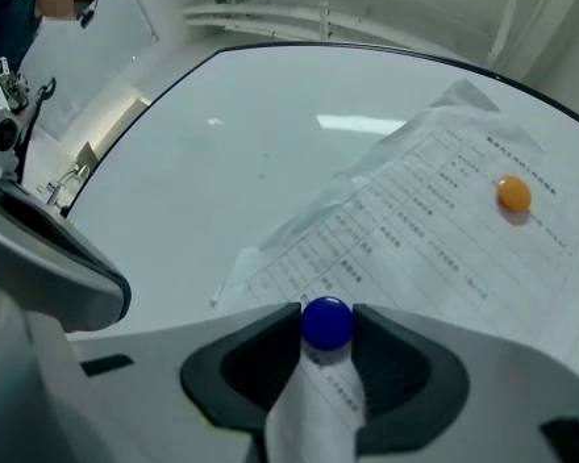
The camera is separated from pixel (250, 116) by 21.4 centimetres.
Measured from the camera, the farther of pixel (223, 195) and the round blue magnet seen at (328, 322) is pixel (223, 195).
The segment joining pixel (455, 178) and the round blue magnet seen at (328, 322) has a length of 13.2 centimetres.
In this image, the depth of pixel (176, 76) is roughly 167.9 centimetres.
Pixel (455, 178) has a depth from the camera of 10.9 centimetres.
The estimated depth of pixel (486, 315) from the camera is 7.6 centimetres.
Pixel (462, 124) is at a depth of 11.6 centimetres.
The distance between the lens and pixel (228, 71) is 30.9 centimetres.
